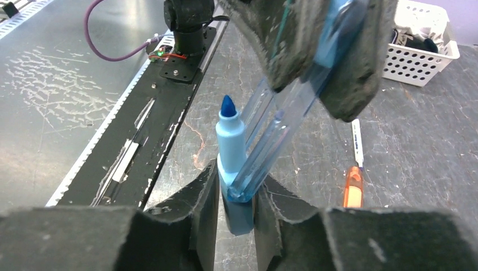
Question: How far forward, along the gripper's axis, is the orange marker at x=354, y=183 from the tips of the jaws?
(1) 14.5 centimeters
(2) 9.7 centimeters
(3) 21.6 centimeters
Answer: (2) 9.7 centimeters

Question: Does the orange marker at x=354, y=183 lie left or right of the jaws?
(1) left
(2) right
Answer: (2) right

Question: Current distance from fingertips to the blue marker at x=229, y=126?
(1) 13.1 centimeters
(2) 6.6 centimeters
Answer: (2) 6.6 centimeters

